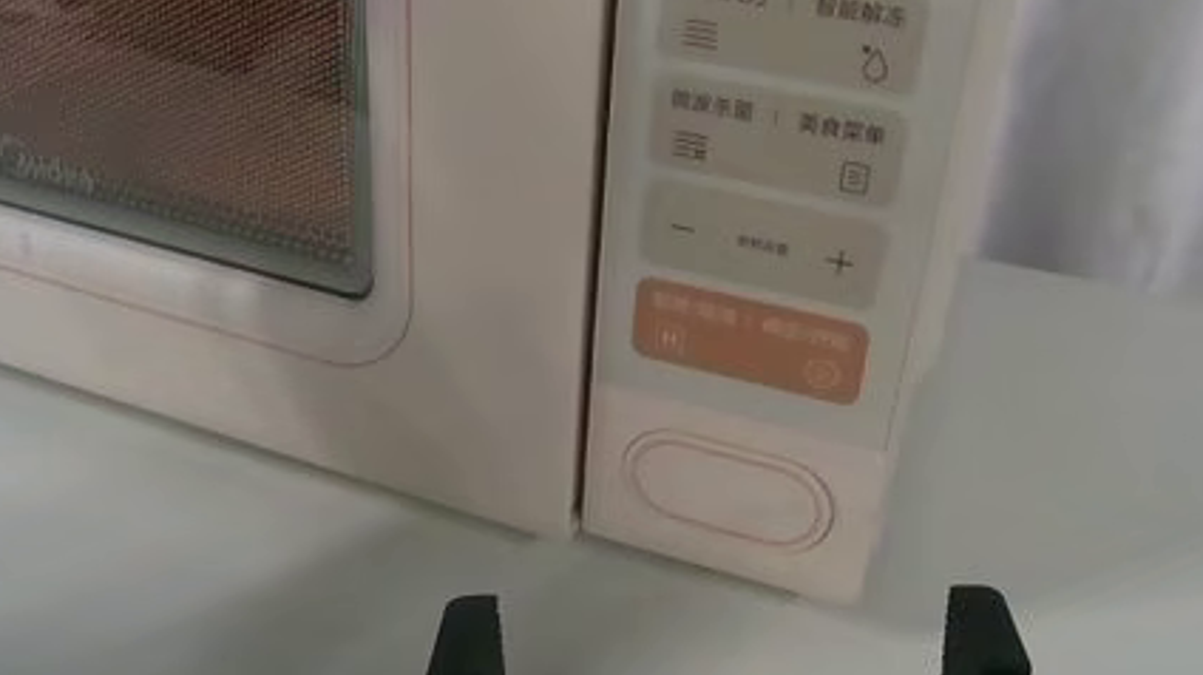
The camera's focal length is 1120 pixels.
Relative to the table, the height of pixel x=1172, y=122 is 5.4 centimetres.
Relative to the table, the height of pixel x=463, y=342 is 6.6 centimetres.
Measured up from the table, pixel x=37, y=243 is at 6.0 centimetres.
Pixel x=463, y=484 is 1.7 centimetres above the table.
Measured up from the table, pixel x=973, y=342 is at 0.0 centimetres.
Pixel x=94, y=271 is 5.5 centimetres above the table.
